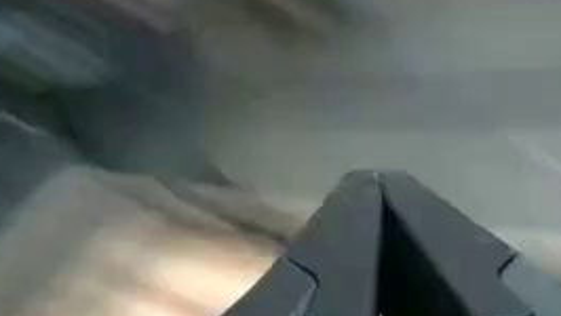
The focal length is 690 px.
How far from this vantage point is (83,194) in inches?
34.32

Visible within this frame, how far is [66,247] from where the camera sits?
788 millimetres

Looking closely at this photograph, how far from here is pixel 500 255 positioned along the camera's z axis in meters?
0.075

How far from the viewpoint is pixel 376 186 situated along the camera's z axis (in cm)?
9.9

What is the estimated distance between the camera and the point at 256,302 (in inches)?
2.58

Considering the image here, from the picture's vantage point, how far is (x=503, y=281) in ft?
0.226

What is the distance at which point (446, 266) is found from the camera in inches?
2.85

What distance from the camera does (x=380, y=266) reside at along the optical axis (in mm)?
76

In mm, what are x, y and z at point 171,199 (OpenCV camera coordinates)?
(-116, 43, 764)

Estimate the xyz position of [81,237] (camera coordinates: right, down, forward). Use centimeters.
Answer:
(-22.1, 8.6, 79.2)

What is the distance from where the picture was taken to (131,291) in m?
0.666
